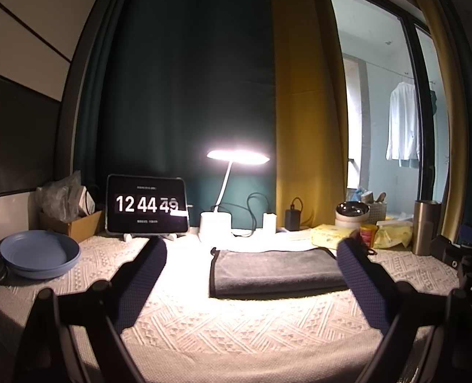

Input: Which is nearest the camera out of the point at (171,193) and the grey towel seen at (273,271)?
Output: The grey towel seen at (273,271).
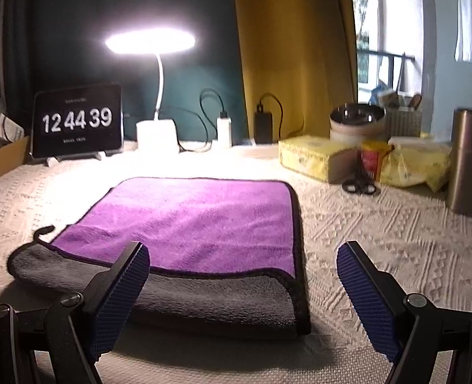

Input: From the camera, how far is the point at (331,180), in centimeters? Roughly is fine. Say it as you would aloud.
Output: Forty-four centimetres.
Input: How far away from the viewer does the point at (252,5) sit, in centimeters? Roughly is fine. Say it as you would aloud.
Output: Fifty-one centimetres.
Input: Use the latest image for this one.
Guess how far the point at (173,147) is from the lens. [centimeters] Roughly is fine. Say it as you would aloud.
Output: Sixty centimetres.
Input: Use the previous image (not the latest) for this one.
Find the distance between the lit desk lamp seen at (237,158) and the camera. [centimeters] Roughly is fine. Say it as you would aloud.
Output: Fifty-six centimetres.
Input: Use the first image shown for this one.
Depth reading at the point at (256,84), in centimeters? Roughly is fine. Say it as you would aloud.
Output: Sixty-seven centimetres.
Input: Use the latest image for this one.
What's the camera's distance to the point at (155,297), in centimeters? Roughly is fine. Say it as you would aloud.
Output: Twenty centimetres.
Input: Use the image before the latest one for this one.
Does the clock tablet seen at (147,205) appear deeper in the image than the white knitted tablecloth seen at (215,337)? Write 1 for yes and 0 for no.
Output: 1
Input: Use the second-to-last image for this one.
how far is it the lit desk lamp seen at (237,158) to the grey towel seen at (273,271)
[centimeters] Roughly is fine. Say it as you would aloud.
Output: Twenty-nine centimetres.
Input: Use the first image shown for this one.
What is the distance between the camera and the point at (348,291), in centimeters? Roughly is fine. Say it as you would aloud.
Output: Thirty-five centimetres.
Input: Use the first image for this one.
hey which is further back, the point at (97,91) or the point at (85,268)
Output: The point at (97,91).
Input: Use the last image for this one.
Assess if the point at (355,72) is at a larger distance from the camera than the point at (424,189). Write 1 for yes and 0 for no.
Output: 1
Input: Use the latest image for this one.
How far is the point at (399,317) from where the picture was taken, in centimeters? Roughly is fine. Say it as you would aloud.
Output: Six centimetres.
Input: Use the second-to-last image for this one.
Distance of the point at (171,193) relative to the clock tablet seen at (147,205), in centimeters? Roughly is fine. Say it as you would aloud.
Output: Eight centimetres.
